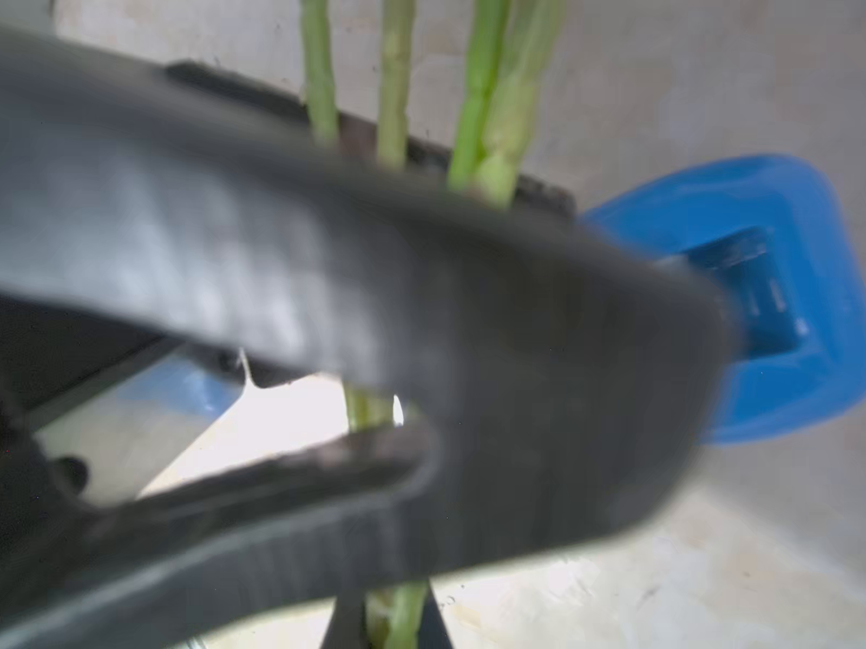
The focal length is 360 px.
Which direction, right or left, is a sideways-moving arm going if it passes over the stems @ (397,613) before the dispenser @ (801,316)? Return JSON. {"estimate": "right"}
A person stands in front of the camera, facing it. Which of their hands, left or right, is farther from the dispenser @ (801,316)? Return JSON. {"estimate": "right"}
